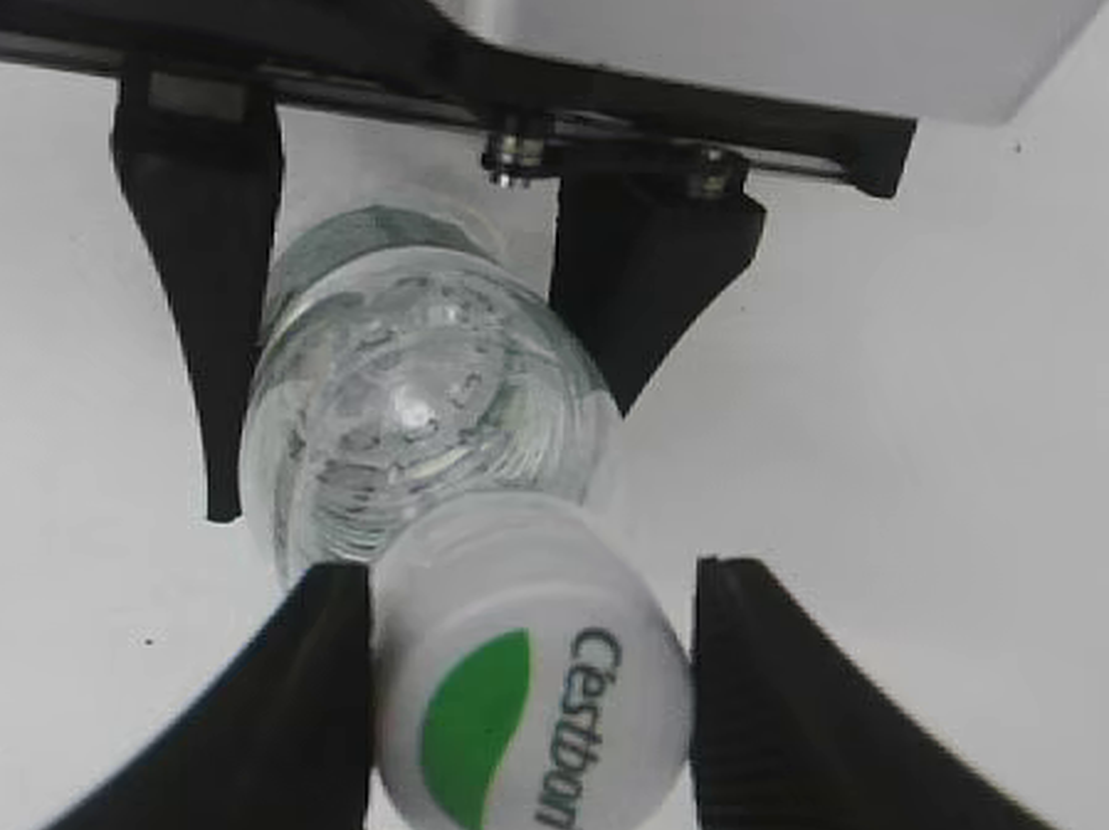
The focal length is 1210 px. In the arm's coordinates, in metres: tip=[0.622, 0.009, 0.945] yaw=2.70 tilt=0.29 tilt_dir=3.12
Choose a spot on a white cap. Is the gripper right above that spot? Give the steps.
White cap: pixel (532, 710)
Going straight down, the gripper lands at: (537, 658)
Offset right in the picture ≈ -0.004 m
Offset up in the picture ≈ 0.001 m
Picture right, in the arm's axes = (cos(yaw), sin(yaw)) = (cos(2.70), sin(2.70)) = (-0.904, 0.427)
Picture up, in the arm's axes = (-sin(yaw), cos(yaw)) = (-0.427, -0.904)
Move = offset right × picture right + offset up × picture up = -0.004 × (-0.904, 0.427) + 0.001 × (-0.427, -0.904) = (0.003, -0.003) m
Goal = tip + move = (0.622, 0.009) + (0.003, -0.003) = (0.625, 0.006) m
Length of the move = √(0.003² + (-0.003)²) = 0.004 m
Lined up (within 0.02 m)? 0.004 < 0.02, so yes
